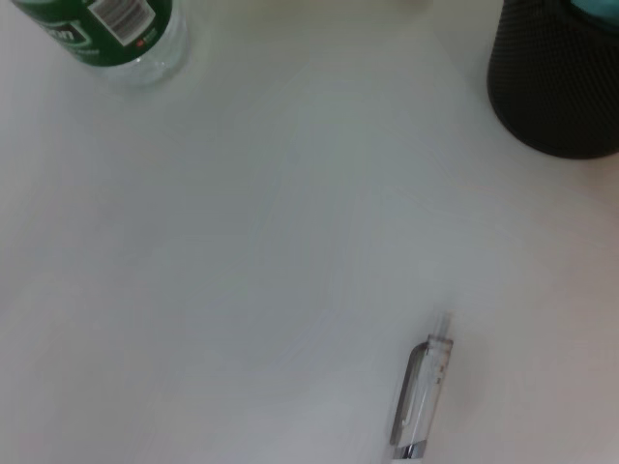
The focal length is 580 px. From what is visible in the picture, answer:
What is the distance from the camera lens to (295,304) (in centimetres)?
26.7

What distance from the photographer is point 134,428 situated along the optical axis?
266 mm

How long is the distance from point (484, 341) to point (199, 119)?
0.173 m

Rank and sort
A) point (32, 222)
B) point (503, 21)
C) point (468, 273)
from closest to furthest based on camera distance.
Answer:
point (503, 21) → point (468, 273) → point (32, 222)

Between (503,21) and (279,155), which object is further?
(279,155)

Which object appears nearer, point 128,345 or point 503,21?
point 503,21

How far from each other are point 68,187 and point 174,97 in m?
0.071

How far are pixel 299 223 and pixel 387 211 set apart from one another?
1.64 inches

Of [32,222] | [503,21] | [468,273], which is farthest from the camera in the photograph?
[32,222]

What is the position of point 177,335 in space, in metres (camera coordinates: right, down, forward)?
(-0.064, 0.048, 0.272)

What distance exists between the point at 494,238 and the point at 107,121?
0.201 m

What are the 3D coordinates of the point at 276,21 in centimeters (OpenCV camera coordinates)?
(-2.1, -10.9, 30.3)

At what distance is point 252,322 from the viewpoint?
10.56 inches

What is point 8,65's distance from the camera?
0.323 meters

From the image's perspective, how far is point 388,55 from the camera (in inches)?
11.37

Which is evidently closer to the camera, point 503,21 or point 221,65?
point 503,21

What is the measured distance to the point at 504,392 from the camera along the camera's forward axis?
245 millimetres

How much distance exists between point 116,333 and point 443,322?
15.1 cm

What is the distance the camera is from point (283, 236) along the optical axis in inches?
10.85

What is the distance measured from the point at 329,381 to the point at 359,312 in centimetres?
3.3

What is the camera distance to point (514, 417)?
0.795 ft

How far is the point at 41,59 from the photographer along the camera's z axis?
1.051 ft

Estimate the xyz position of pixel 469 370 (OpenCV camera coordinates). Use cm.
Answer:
(6.5, 5.8, 24.9)
